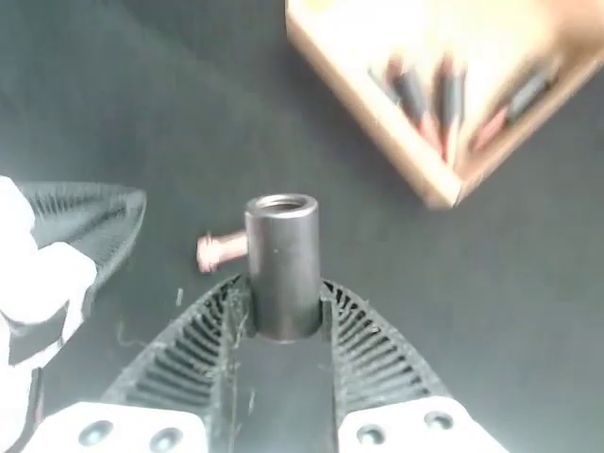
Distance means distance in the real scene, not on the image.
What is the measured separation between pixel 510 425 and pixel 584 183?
0.18 metres

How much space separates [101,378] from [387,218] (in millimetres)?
228

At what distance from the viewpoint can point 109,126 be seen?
0.989ft

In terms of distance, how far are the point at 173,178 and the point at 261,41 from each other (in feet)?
0.38

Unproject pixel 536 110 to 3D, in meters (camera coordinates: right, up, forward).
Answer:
(0.167, 0.077, 0.301)

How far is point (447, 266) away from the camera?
309 mm

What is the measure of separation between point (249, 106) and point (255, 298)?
8.45 inches

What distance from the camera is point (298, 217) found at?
0.366 ft

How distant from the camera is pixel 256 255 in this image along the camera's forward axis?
11.6cm

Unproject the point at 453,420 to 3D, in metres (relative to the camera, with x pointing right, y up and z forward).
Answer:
(0.028, -0.036, 0.077)

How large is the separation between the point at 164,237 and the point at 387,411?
0.813 ft

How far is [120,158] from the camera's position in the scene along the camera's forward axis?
0.987 ft

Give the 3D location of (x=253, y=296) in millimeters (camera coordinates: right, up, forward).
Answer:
(-13, -22, 121)

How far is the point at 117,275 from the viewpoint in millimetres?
299

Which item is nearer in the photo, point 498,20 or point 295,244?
point 295,244

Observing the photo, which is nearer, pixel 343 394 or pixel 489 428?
pixel 343 394

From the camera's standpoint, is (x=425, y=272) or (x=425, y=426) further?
(x=425, y=272)

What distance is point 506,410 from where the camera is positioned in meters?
0.31

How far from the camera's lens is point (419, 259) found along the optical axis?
0.31 meters

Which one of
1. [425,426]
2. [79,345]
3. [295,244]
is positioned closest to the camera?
[425,426]

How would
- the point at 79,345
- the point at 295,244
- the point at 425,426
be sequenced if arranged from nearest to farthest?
the point at 425,426, the point at 295,244, the point at 79,345

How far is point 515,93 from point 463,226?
0.10m

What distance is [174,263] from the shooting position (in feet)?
0.99
